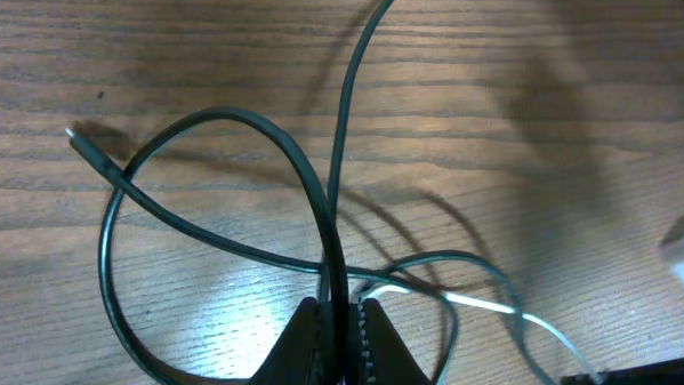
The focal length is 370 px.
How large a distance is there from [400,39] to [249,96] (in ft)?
0.277

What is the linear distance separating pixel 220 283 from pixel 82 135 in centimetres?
8.9

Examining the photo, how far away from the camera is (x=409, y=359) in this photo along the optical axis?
0.211 ft

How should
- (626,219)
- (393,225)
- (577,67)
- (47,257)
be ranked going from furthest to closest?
(626,219)
(577,67)
(393,225)
(47,257)

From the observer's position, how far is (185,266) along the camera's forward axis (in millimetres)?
173

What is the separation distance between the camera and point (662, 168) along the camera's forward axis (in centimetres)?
25.7

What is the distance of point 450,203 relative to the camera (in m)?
0.210

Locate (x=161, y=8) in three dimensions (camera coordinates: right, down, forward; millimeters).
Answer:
(-80, -81, 161)

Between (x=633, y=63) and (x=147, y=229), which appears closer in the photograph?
(x=147, y=229)

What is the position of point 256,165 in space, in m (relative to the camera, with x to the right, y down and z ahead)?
(-0.041, -0.013, 0.178)

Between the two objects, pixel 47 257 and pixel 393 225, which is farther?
pixel 393 225

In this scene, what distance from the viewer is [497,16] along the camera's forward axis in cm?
21.0

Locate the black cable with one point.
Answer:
[342,131]

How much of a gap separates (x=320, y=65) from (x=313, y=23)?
2.1 cm

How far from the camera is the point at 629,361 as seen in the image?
0.261 metres

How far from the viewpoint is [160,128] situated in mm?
165

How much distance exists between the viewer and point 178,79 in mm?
166

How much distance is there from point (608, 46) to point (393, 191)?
0.573 feet
